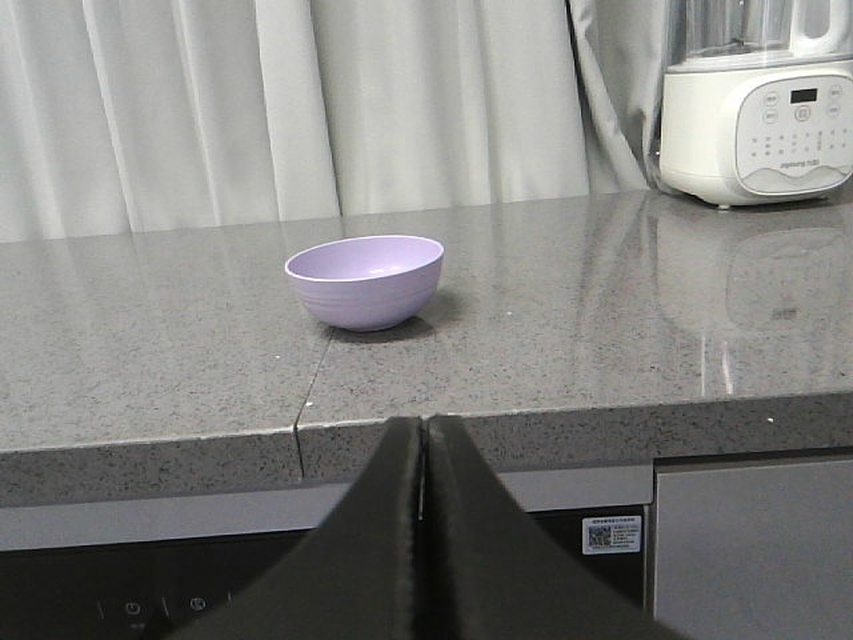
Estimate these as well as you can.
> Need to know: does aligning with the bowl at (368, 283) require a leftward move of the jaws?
Yes
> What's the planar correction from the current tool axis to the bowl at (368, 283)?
Left: 1.5 inches, down: 3.7 inches
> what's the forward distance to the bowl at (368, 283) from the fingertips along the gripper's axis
14.4 inches
